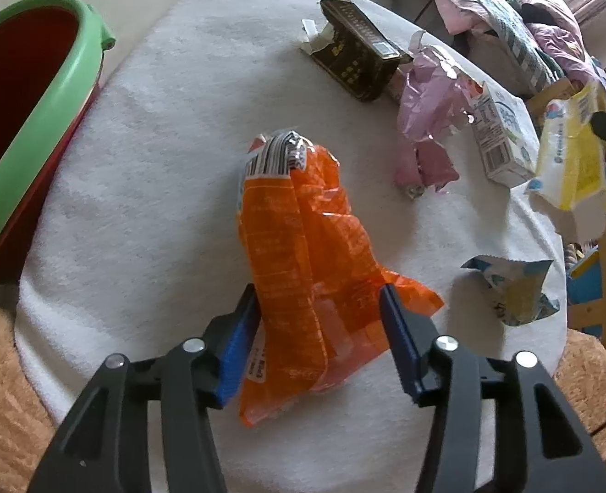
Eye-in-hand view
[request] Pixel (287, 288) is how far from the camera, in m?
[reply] 0.104
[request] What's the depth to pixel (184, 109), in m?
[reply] 0.144
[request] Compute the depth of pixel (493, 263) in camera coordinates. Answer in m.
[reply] 0.163
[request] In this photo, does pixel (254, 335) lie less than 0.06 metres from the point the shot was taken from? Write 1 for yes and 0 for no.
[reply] 0
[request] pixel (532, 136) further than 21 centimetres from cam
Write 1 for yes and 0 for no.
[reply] 1
